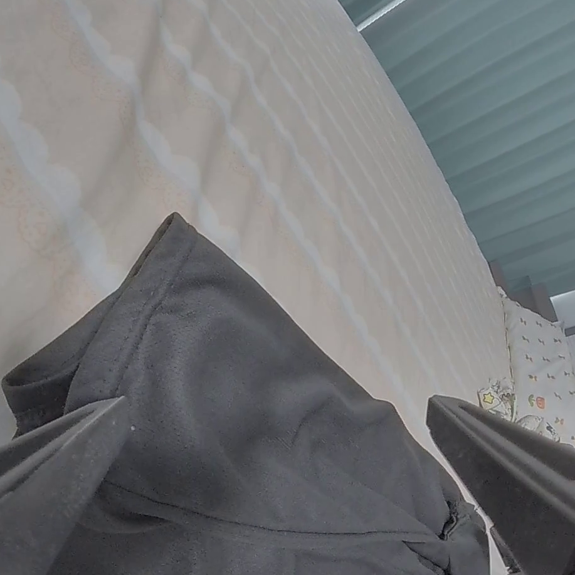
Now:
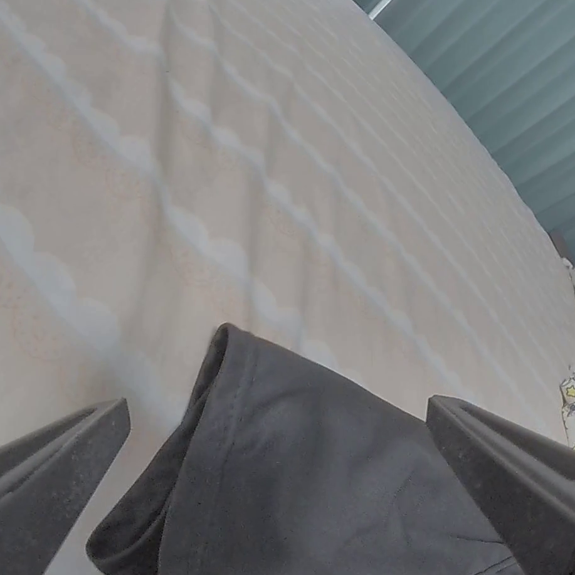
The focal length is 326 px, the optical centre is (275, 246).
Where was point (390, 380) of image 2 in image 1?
[313, 321]
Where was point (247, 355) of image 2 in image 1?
[186, 237]
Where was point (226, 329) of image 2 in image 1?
[172, 218]
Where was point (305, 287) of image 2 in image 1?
[246, 218]
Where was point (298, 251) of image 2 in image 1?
[245, 188]
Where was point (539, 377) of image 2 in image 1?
[457, 375]
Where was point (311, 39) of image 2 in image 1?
[294, 29]
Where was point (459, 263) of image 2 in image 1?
[393, 250]
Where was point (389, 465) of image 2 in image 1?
[302, 387]
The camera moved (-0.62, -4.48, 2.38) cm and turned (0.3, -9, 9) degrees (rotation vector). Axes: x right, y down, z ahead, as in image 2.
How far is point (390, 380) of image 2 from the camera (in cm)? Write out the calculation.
Match in image 1: (313, 321)
Lens distortion: too large to triangulate
Depth ~ 21.7 cm
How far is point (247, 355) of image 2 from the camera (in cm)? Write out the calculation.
Match in image 1: (186, 237)
Lens distortion: small
Without the rotation = (186, 237) rotated by (-0.3, 9, -9) degrees = (239, 249)
Disparity in y = 249 - 355 = -106 px
Pixels from centre = 249 - 246 = 3 px
Depth = (focal length * move down - pixels from centre * move ahead) / disparity = (326 * (-4.48) - 3 * 2.38) / (-106) = (-1460.48 - 7.14) / (-106) = -1467.62 / (-106) = 13.8 cm
